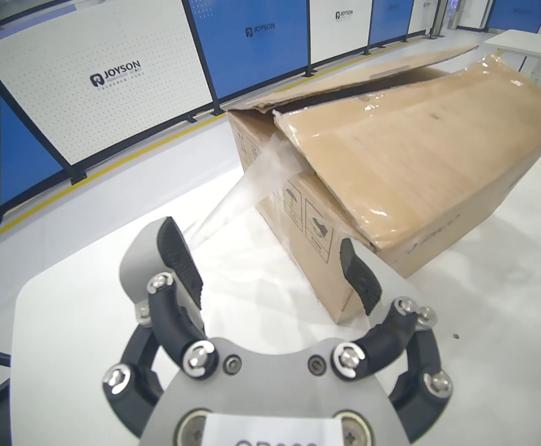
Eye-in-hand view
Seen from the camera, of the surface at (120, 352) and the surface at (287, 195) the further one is the surface at (120, 352).
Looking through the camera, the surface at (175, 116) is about 1953 millimetres away.
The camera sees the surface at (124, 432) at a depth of 184 millimetres.
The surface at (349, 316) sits 214 millimetres from the camera.
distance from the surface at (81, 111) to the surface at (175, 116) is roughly 736 millimetres
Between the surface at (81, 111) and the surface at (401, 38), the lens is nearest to the surface at (81, 111).
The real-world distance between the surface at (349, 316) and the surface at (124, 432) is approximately 262 millimetres.
